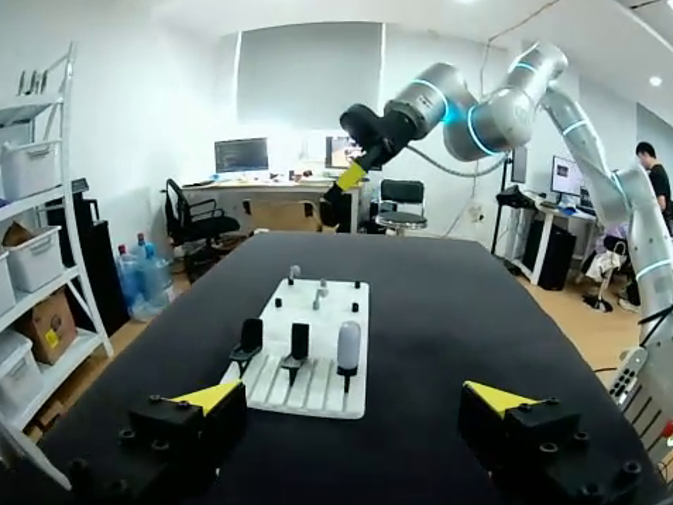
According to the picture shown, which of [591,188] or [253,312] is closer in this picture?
[253,312]

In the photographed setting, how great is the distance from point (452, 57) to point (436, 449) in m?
3.231

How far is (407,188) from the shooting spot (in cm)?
213.1

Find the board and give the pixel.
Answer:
(318, 391)

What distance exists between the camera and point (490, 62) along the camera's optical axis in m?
2.309

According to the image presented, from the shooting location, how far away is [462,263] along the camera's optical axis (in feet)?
2.183

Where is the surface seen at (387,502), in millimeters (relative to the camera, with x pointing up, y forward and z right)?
(-193, 167, 37)

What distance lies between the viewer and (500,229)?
8.970 ft

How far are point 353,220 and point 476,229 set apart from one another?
1.357 metres

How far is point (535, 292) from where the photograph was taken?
207.0 cm

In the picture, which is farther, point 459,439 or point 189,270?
point 189,270

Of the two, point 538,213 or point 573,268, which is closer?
point 538,213

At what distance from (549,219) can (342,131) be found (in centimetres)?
207.1

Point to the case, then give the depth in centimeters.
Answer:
(347, 346), 28.6 centimeters

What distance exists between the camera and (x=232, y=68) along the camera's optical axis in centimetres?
268.1

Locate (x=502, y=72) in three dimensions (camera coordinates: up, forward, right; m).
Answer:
(1.917, 2.312, 1.671)

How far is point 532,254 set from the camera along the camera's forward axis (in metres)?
2.325

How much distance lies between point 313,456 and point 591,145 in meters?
0.815

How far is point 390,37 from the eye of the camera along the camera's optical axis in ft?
7.875
